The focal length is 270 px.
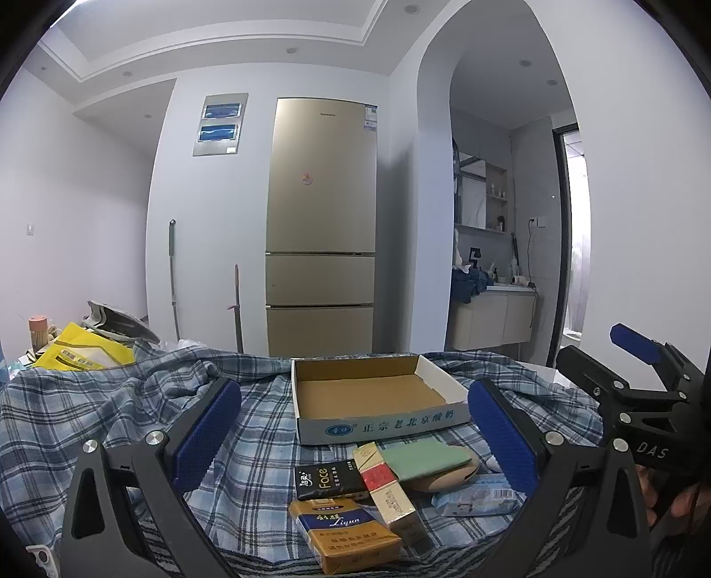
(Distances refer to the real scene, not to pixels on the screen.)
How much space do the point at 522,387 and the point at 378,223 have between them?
5.226 feet

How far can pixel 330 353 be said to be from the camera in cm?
134.1

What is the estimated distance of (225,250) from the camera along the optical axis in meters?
1.592

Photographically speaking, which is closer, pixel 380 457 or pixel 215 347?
pixel 380 457

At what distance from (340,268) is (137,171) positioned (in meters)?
3.117

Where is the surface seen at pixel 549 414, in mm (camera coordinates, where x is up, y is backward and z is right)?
(-176, -316, 300)

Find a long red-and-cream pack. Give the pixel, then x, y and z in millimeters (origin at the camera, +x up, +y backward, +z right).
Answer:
[384,487], at (-141, -170, 22)

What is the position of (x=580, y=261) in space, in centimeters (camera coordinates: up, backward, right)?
(32.5, -170.0, 189.9)

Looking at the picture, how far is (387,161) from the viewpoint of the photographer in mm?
1759

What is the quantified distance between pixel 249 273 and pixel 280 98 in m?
1.067

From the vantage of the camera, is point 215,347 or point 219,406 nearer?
point 219,406

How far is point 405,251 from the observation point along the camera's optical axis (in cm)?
157.5

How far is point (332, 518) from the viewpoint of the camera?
157 mm

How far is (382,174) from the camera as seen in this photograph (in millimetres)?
1772

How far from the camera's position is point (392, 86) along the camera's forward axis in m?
1.606

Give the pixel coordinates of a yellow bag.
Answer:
[82,351]

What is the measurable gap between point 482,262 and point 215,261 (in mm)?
1977

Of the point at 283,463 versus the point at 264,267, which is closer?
the point at 283,463

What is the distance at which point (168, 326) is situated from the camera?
1557mm

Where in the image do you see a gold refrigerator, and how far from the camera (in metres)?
(322, 240), 1.247 metres
